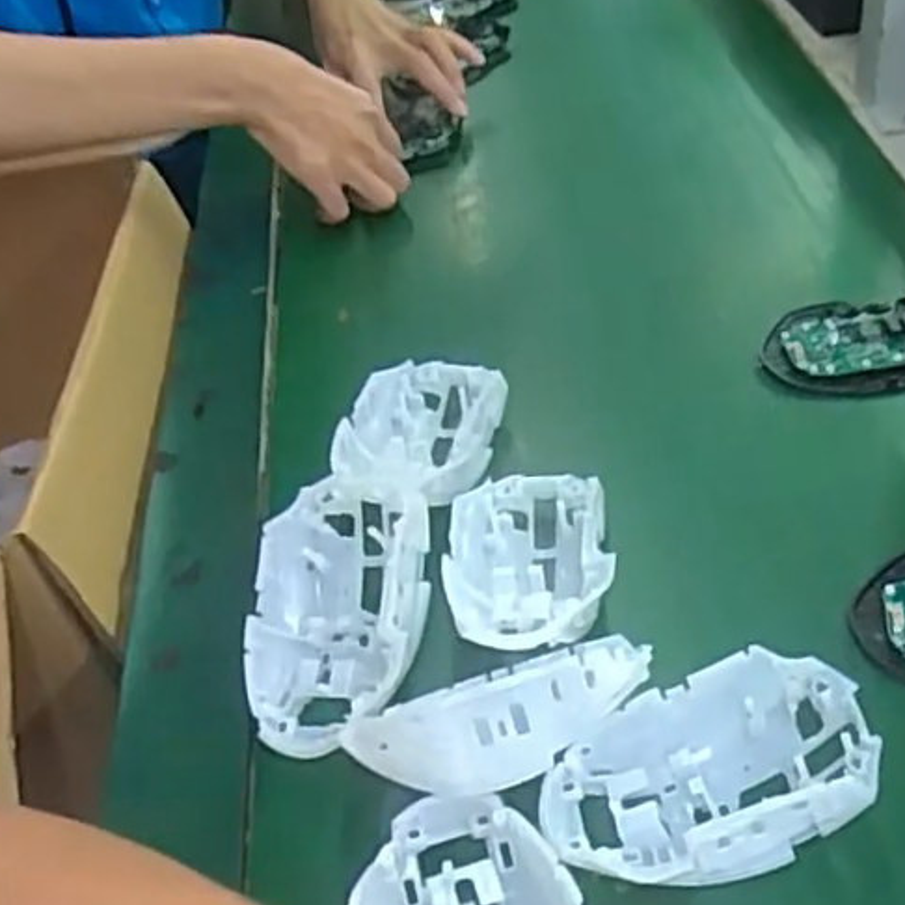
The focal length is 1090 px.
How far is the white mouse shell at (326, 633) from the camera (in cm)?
44.7
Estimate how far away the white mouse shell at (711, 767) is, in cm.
38.6
